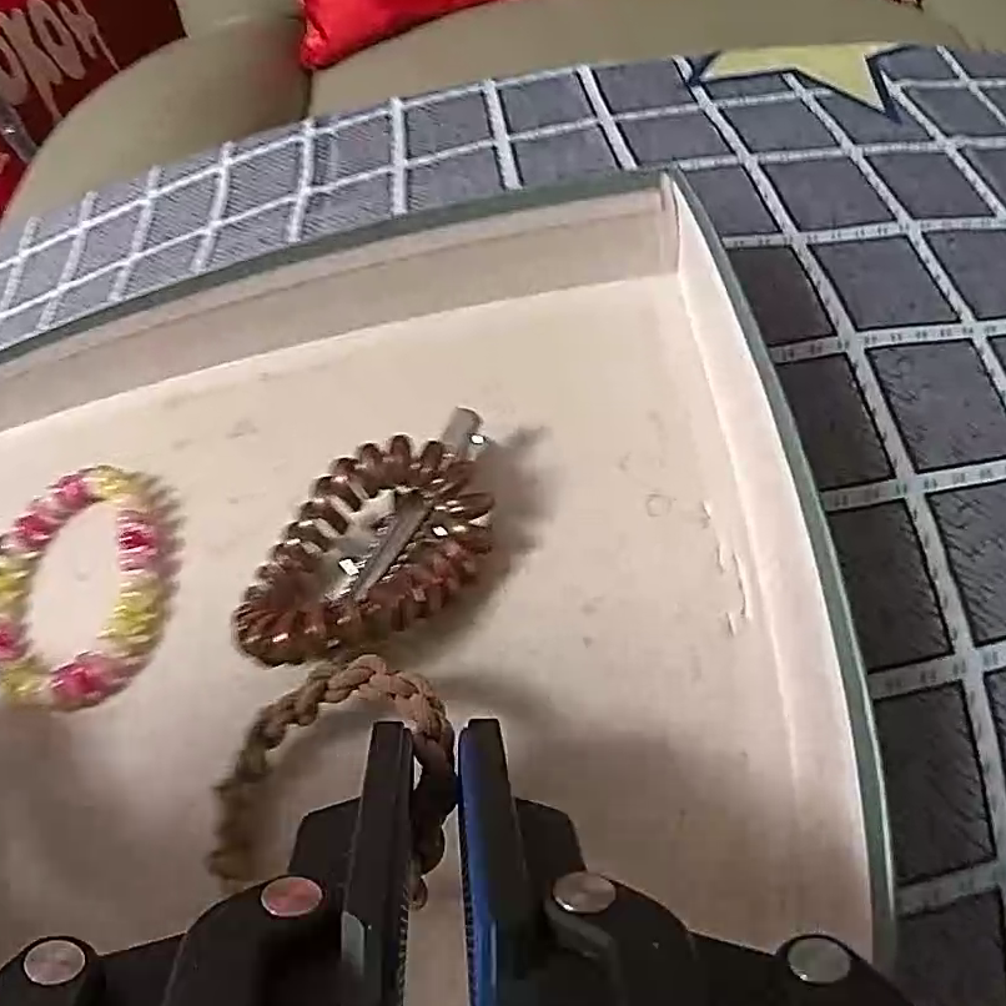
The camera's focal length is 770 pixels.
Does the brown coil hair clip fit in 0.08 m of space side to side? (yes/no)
Yes

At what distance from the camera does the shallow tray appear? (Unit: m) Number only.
0.149

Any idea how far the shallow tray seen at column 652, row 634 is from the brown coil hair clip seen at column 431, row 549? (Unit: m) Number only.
0.049

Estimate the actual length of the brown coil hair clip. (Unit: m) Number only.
0.059

